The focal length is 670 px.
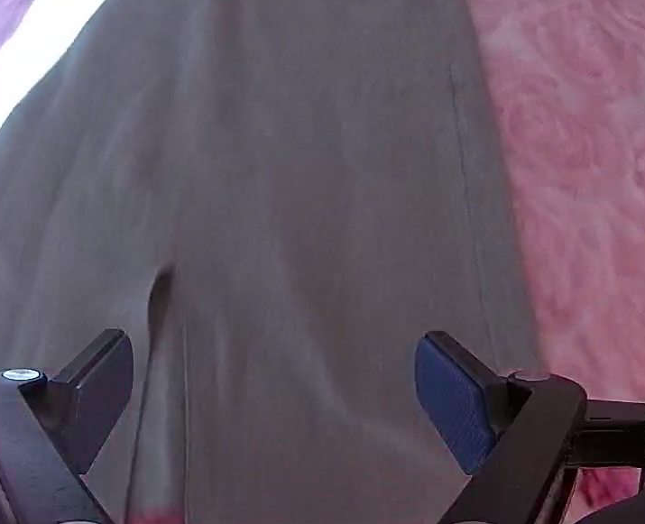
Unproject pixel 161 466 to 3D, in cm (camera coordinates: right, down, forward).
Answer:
(-10.5, 13.9, 42.6)

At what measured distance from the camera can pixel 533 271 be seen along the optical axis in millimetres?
459

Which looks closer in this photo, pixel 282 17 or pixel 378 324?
pixel 378 324

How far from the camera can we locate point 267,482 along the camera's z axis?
41.8 centimetres

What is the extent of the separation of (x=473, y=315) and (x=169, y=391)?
0.695ft

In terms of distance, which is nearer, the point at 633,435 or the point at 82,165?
the point at 633,435

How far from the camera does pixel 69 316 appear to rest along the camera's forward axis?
469 mm

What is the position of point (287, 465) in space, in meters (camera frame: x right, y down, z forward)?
(-0.021, 0.133, 0.421)

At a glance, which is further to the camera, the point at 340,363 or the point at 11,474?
the point at 340,363

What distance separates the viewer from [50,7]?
0.618m

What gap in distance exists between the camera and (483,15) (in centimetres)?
55.0

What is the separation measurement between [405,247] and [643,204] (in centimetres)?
19.0

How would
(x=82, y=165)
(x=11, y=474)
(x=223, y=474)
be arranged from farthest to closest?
1. (x=82, y=165)
2. (x=223, y=474)
3. (x=11, y=474)

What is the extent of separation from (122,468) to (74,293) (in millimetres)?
137

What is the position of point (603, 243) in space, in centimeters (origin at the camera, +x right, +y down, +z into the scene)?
(20.7, -1.0, 46.3)

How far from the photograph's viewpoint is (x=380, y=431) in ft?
1.394

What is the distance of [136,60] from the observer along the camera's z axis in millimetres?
563

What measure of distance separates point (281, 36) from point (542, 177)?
25.1 cm

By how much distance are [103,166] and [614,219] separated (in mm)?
403

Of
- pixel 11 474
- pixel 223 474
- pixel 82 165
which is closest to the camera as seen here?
pixel 11 474

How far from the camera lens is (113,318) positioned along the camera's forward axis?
18.28 inches

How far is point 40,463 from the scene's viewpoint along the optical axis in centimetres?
7.0

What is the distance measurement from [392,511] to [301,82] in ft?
1.108
